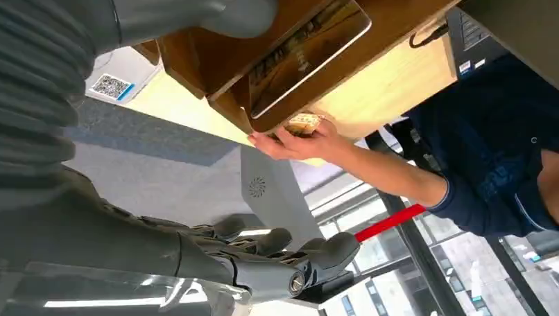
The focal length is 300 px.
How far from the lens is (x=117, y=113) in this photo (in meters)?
1.406

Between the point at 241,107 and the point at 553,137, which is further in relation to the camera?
the point at 553,137

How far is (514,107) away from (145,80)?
0.743m

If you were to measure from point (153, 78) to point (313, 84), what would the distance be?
6.79 inches

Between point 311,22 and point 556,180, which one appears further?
point 556,180

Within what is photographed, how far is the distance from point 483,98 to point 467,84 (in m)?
0.053

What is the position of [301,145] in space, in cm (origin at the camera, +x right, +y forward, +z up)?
(3.2, 44.4, 1.8)

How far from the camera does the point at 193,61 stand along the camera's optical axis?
0.496 ft

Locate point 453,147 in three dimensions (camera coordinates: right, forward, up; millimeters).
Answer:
(419, 721, 26)

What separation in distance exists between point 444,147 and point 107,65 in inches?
29.46

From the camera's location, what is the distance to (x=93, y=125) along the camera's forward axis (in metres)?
1.425

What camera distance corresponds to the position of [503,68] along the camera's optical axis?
2.252ft

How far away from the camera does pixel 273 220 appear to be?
1197 mm

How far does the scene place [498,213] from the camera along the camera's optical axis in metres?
0.644

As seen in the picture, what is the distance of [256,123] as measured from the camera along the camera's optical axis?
159 millimetres

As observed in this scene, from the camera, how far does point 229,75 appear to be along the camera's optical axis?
0.142 m

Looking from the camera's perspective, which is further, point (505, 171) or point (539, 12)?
point (505, 171)
